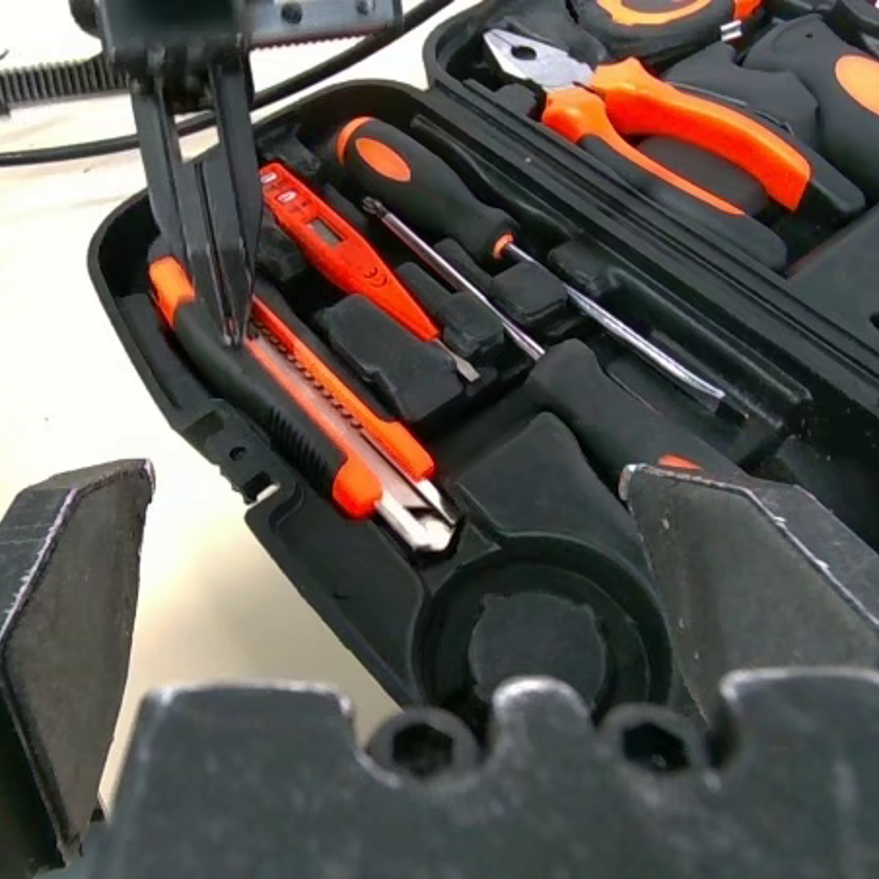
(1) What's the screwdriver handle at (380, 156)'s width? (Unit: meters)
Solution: 0.023 meters.
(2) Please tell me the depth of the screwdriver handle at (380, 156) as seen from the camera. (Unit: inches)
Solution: 10.6 inches.
